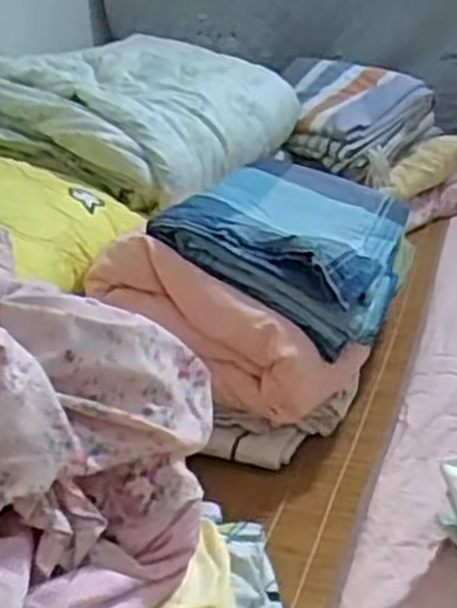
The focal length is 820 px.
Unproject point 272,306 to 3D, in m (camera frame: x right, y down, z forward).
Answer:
(0.051, 0.003, 0.939)

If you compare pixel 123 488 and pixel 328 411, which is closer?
pixel 123 488

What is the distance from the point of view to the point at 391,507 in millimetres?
878

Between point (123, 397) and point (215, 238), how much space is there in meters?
0.360

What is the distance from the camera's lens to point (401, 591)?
766 mm

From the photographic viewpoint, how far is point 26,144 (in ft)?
3.852

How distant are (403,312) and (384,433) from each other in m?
0.275

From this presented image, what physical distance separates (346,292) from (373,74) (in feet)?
2.578

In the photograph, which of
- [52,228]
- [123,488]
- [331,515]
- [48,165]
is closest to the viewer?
[123,488]

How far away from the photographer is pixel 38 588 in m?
0.562

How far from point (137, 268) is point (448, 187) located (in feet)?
3.079

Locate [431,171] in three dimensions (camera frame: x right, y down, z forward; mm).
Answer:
(416, -271, 1643)

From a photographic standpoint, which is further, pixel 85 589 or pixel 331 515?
pixel 331 515

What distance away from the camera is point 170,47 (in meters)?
1.504

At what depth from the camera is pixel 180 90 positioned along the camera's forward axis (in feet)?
4.360

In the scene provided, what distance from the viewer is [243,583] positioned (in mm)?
748

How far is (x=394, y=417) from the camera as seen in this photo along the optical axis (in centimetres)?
101.7

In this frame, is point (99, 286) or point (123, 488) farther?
point (99, 286)

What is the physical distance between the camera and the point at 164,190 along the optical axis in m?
1.188

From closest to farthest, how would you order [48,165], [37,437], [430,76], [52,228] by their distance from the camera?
[37,437] < [52,228] < [48,165] < [430,76]

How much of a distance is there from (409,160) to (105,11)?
930 mm

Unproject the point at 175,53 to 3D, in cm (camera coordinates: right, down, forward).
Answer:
(-9.9, -46.1, 149.3)

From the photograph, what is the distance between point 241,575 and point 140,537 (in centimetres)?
17.0
